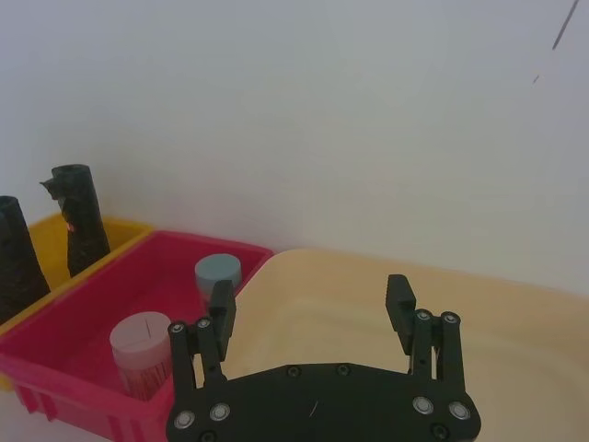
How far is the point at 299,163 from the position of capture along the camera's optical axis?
0.41m

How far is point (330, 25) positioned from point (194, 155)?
223 mm

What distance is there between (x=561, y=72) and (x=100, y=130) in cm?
50.9

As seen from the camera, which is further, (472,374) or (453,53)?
(472,374)

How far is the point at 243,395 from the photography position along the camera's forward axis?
0.355 feet

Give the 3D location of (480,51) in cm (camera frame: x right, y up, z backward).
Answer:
(15.1, 13.9, -29.3)

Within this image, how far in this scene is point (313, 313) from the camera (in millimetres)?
444

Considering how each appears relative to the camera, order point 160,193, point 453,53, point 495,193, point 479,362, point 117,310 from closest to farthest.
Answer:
1. point 453,53
2. point 495,193
3. point 479,362
4. point 117,310
5. point 160,193

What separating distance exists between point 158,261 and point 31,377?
22.5 centimetres

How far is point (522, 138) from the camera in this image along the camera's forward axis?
310 mm

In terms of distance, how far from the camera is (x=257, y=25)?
0.36 m

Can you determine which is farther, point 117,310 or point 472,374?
point 117,310

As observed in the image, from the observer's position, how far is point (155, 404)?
251mm

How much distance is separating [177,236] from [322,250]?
0.641 ft

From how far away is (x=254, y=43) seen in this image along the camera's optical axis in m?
0.37

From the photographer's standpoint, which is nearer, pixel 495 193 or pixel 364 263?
pixel 495 193

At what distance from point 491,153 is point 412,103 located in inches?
3.31

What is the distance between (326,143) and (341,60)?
0.08 metres

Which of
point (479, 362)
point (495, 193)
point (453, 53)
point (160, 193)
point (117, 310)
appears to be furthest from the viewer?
point (160, 193)

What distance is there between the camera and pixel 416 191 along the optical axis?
368 millimetres

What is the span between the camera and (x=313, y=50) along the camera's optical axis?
0.35 meters

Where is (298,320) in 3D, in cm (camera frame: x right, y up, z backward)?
(0.3, -12.0, -43.3)

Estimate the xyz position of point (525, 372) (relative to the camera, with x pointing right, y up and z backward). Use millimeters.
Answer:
(232, -154, -364)
